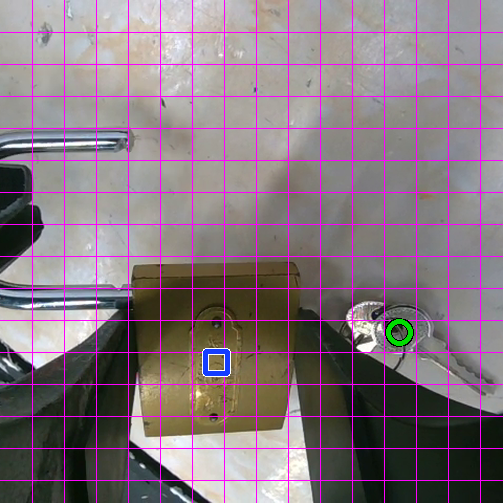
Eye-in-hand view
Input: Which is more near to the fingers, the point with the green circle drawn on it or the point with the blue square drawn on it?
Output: the point with the blue square drawn on it
